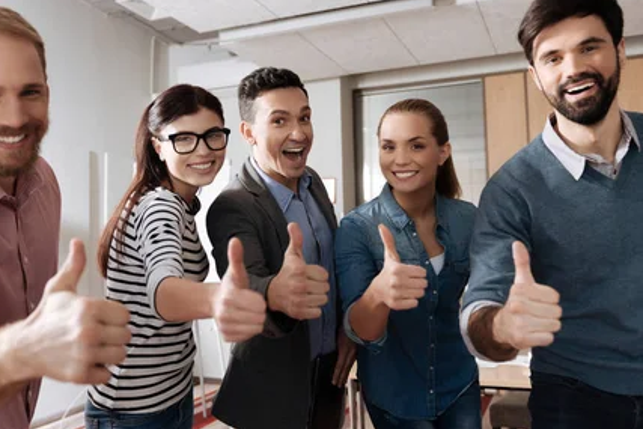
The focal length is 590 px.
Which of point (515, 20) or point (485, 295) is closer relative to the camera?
point (485, 295)

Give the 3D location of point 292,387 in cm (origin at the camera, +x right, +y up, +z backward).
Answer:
(-7, -45, -152)

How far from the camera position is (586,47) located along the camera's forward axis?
4.52 feet

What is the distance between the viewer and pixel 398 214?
1.77 meters

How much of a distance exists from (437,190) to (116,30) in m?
4.84

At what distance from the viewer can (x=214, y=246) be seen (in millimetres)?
1551

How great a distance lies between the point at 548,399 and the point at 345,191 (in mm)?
4280

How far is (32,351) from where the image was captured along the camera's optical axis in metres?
0.77

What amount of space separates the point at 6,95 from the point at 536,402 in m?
1.33

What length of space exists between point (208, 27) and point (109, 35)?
66.2 inches

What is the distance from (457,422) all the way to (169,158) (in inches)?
43.1

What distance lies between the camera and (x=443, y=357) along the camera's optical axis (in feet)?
5.44

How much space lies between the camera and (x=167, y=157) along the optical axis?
1691 mm

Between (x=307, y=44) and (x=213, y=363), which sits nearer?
(x=307, y=44)

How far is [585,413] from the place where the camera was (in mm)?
1331

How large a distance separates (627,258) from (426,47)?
385 centimetres

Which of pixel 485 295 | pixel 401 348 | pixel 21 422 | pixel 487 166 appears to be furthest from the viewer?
pixel 487 166

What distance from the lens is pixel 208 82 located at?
238 inches

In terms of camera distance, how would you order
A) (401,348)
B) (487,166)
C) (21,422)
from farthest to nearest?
1. (487,166)
2. (401,348)
3. (21,422)

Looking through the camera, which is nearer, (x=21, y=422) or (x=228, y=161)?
(x=21, y=422)

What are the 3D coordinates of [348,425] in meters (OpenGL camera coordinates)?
(0.20, -1.57, -4.38)

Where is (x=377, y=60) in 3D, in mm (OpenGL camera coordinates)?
(483, 1343, -5175)

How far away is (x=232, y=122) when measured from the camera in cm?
595
